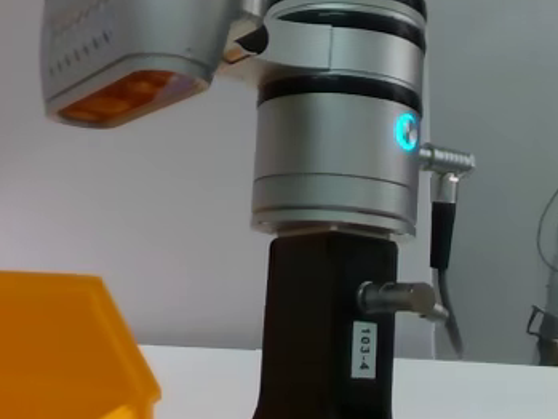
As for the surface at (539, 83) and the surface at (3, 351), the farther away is the surface at (539, 83).
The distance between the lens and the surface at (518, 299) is 105.9 inches.
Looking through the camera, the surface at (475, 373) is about 28.6 inches away.
